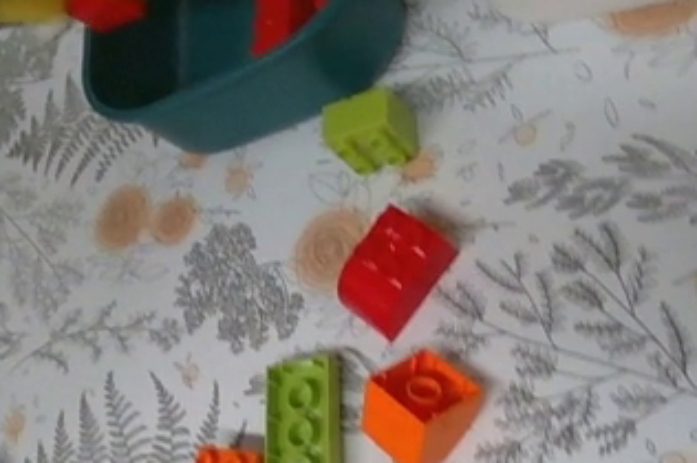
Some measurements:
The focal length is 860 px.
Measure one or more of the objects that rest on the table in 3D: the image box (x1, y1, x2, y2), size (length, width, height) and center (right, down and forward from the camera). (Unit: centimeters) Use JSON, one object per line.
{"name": "green toy brick", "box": [322, 86, 419, 174], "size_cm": [3.2, 2.4, 3.3], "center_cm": [1.3, -4.1, 39.0]}

